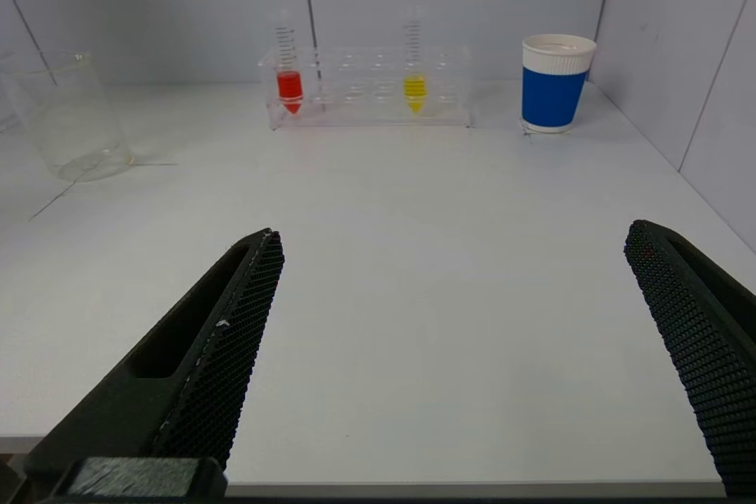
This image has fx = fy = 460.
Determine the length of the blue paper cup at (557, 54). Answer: 11.1 centimetres.
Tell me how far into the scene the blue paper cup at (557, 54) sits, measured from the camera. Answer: 45.5 centimetres.
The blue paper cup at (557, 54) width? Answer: 6.1 centimetres.
